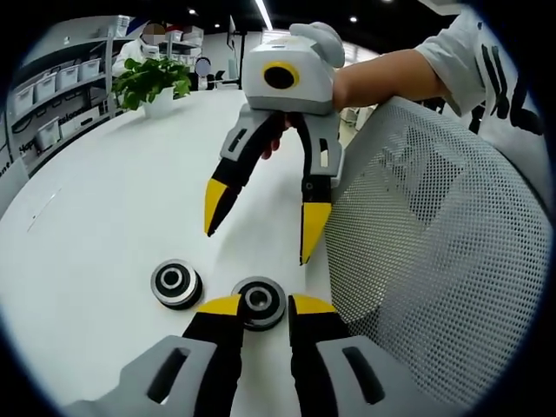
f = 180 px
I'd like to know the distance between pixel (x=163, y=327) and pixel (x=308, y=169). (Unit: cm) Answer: 17.5 centimetres
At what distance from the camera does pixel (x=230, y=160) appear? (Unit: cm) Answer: 15.6 centimetres
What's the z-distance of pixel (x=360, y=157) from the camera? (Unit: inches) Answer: 9.0 inches
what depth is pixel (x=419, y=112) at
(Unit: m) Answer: 0.145 metres
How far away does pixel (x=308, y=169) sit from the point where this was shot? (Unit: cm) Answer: 14.2 centimetres
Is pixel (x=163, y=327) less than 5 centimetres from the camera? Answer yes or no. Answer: no
